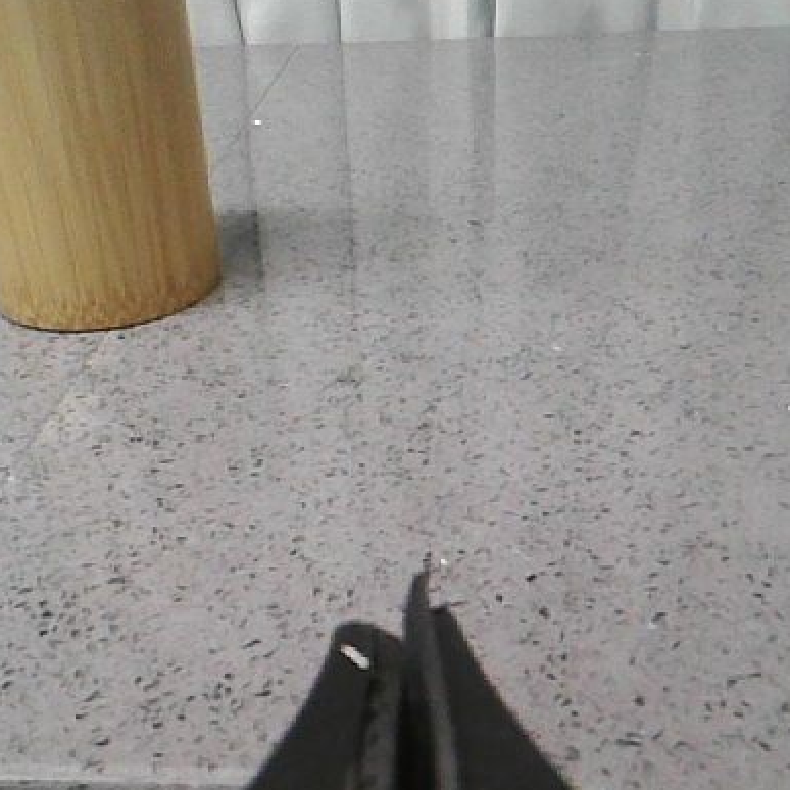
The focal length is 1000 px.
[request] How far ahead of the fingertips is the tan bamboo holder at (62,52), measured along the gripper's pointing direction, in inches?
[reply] 8.4 inches
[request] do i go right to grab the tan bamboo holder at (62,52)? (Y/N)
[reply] N
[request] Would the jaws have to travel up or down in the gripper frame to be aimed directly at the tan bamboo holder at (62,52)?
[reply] up
